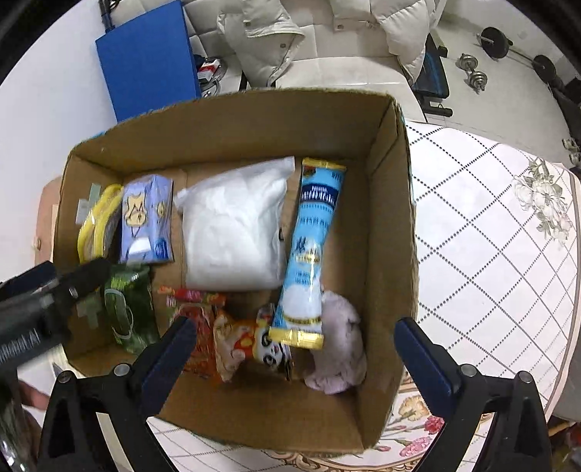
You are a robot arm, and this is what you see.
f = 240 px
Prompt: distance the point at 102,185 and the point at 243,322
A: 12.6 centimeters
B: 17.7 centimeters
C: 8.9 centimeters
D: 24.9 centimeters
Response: D

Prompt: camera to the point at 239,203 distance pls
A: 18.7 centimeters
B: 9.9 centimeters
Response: A

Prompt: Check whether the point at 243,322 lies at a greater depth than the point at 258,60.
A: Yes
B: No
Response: B

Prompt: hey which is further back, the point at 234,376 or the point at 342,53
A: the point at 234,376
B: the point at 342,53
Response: B

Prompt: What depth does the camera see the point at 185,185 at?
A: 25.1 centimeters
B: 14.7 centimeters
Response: A

